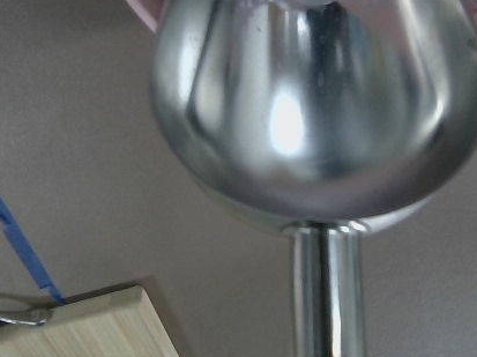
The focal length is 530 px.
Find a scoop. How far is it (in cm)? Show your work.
Location: (322, 117)
Opposite edges: (180, 158), (466, 158)
Span in pixels = 466 − 180 = 286 px
Actual span ≈ 8.0 cm
Distance from the camera = focal length × actual span / span in pixels = 530 × 8.0 / 286 = 14.8 cm
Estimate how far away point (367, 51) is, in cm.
14.8
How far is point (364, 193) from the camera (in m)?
0.14
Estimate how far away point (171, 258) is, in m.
0.34
